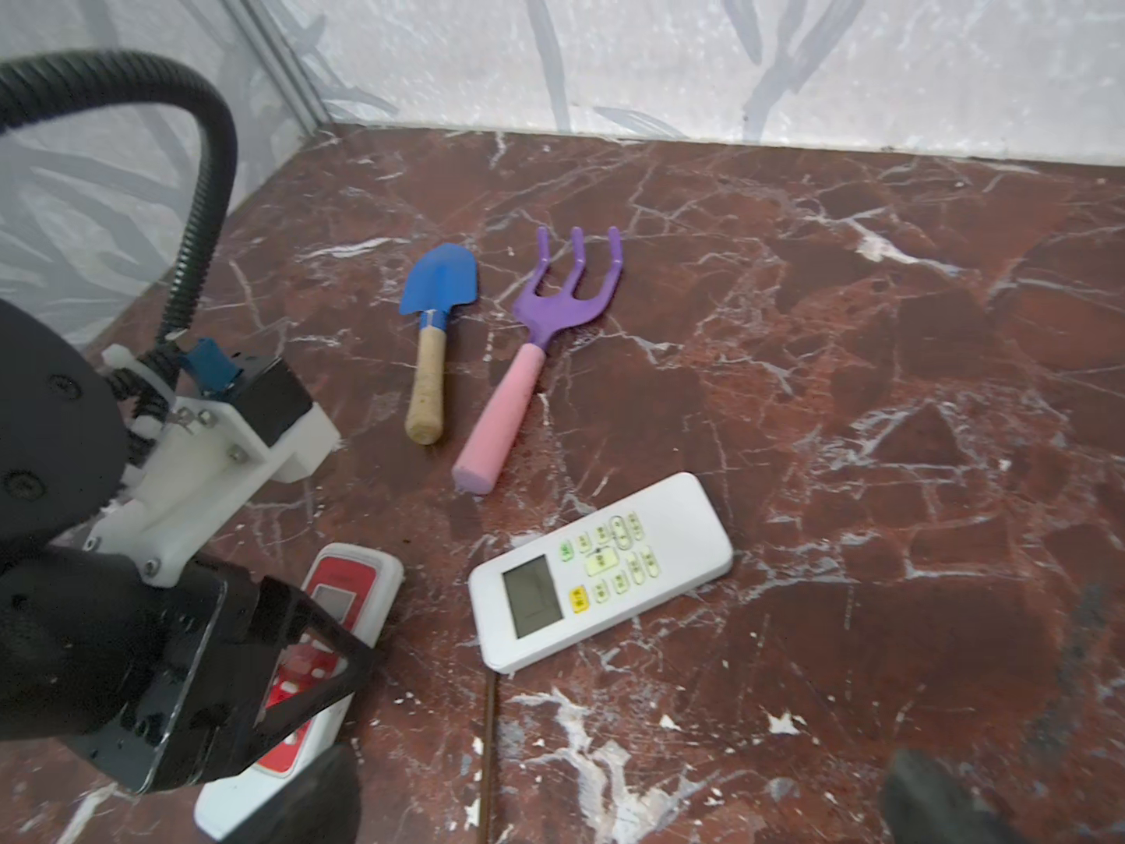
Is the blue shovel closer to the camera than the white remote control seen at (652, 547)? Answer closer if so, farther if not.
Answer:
Farther.
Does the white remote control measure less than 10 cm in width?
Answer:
Yep.
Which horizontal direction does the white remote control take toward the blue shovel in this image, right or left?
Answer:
Left.
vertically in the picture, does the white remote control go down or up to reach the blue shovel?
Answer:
Up.
